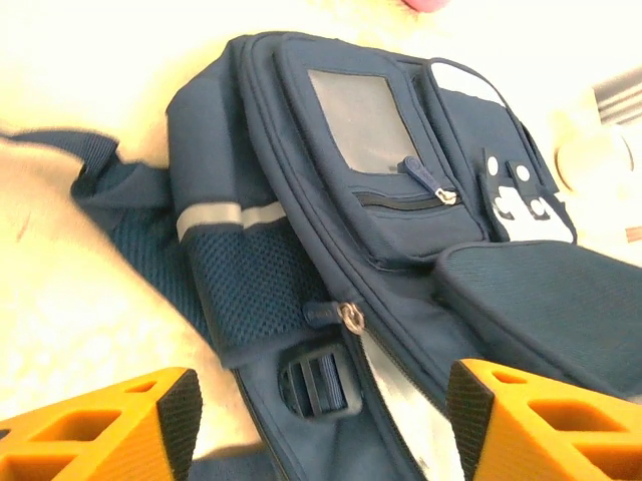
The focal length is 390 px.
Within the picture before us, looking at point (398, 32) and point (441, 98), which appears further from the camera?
point (398, 32)

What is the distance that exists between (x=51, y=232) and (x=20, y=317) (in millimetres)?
44

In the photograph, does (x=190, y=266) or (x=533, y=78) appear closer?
(x=190, y=266)

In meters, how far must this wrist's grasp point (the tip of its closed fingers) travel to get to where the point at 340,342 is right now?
0.100

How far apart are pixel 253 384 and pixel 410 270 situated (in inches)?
4.02

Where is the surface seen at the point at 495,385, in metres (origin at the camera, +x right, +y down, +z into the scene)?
(0.035, 0.029, 0.076)

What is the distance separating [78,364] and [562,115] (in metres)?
0.717

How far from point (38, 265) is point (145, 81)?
0.132m

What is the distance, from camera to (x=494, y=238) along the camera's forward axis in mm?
280

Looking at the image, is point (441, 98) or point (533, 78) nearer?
point (441, 98)

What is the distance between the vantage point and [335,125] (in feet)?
0.772

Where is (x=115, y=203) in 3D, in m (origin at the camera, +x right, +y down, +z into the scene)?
(-0.103, -0.017, 0.198)

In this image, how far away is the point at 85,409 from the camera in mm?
71

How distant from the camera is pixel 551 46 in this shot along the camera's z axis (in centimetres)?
68.4

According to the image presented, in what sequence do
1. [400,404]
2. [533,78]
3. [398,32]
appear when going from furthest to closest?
[533,78]
[398,32]
[400,404]

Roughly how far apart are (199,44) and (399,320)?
0.240 m

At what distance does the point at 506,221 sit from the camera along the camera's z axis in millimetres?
288

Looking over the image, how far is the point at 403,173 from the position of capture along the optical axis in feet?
0.837

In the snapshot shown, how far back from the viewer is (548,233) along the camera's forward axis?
1.055 ft

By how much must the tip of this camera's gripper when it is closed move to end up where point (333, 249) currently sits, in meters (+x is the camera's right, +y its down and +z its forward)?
(0.007, -0.029, 0.096)

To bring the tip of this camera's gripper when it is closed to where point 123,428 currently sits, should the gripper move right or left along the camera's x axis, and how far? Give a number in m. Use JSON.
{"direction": "left", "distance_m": 0.033}

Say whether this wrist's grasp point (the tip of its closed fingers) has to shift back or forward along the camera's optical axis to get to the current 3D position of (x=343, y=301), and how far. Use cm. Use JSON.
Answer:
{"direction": "forward", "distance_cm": 8.7}

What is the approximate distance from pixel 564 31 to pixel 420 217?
0.643 meters

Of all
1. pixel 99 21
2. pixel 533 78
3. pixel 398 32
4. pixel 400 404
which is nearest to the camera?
pixel 400 404

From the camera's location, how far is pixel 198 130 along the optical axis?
0.715 ft

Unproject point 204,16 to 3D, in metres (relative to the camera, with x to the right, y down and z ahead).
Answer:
(-0.084, -0.165, 0.289)

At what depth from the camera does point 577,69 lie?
2.412ft
